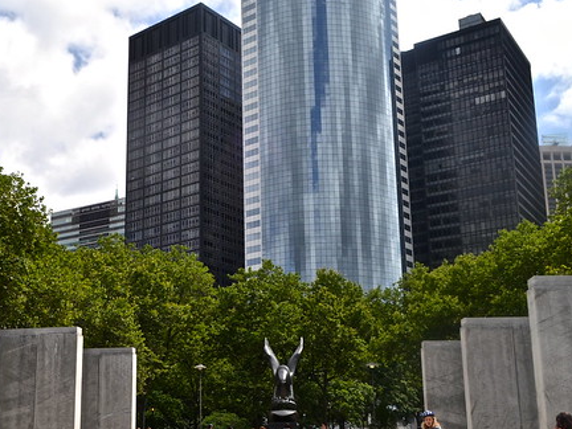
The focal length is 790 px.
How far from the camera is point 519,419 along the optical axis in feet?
86.2

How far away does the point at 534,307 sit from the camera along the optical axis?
19794mm

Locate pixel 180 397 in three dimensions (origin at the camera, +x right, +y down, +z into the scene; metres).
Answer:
(-7.76, 13.52, 57.74)

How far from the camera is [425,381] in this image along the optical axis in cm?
3172

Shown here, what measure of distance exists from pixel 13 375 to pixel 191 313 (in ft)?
97.8

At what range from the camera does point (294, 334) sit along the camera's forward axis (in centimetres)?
5397

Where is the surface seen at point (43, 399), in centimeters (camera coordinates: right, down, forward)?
(-846, 644, 2713)

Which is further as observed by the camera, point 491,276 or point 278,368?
point 491,276

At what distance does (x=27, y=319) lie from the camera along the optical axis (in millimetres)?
33277

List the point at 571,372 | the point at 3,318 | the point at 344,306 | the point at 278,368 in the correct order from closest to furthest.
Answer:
the point at 571,372 → the point at 3,318 → the point at 278,368 → the point at 344,306

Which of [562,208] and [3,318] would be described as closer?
[3,318]

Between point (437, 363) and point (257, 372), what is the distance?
2451 centimetres

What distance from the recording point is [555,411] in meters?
19.0

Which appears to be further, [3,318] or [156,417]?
[156,417]

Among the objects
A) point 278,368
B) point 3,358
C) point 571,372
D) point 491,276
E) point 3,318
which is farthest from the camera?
point 491,276

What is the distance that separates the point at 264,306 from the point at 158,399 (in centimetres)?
978

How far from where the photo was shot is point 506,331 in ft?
87.6

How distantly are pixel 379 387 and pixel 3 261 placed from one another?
112ft

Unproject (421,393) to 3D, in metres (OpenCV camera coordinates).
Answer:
(10.72, 14.19, 62.54)

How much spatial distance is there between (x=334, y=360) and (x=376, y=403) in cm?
694

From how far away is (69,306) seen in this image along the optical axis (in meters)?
35.5

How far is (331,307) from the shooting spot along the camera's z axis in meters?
54.8

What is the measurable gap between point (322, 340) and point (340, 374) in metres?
3.23
